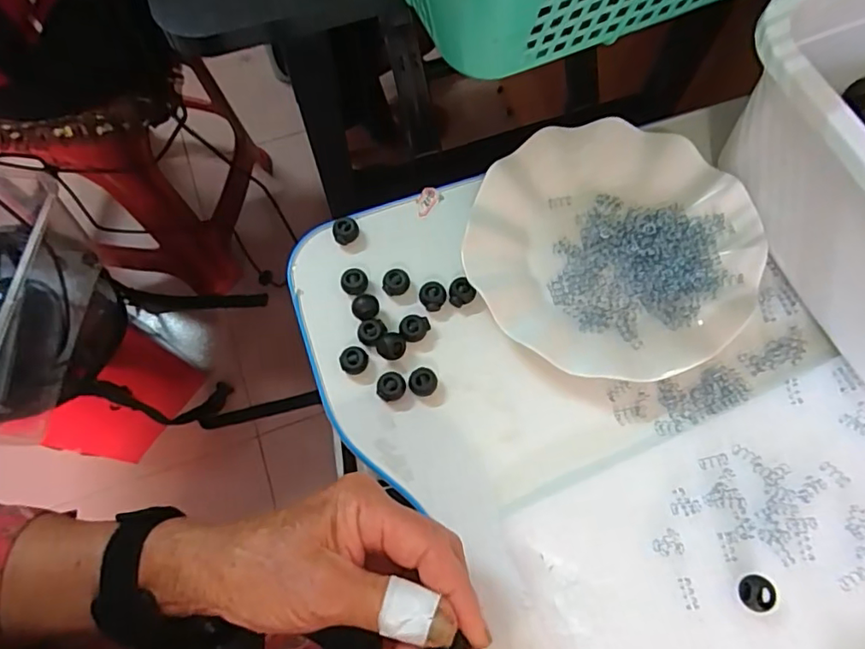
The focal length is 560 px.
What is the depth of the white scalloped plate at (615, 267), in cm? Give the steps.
Endpoints: (461, 250), (767, 250)
Actual span ~ 20.3 cm
Span in the image = 767 - 461 = 306 px
Depth = focal length * actual span / span in the image = 560 * 20.3 / 306 = 37.2 cm
